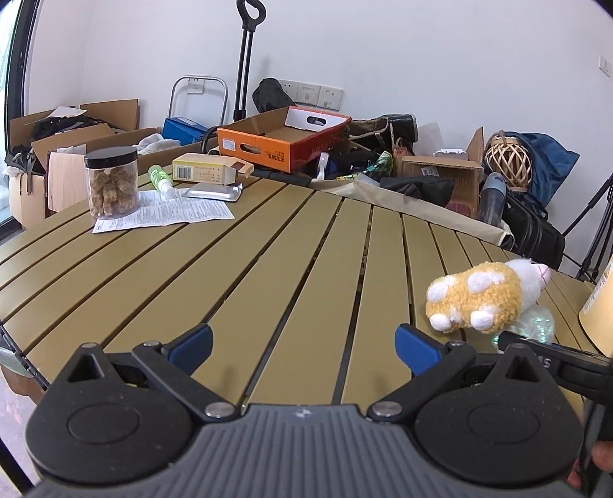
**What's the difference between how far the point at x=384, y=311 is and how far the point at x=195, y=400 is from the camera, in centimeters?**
21.7 cm.

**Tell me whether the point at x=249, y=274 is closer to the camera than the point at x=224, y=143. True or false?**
True.

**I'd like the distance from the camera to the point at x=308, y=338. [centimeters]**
23.4 cm.

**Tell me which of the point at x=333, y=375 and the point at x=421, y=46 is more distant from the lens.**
The point at x=421, y=46.

